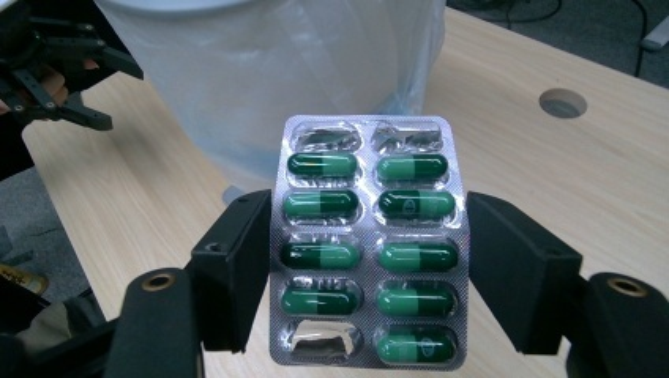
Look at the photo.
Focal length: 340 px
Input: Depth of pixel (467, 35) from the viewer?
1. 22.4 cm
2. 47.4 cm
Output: 2.
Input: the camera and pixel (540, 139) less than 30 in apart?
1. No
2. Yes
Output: 2.
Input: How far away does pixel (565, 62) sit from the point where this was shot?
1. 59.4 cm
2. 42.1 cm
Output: 2.
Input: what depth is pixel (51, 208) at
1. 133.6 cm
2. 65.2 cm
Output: 1.
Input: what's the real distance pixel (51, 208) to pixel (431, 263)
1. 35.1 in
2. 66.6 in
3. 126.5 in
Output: 2.
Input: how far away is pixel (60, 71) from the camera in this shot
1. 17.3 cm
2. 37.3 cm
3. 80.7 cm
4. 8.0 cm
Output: 2.
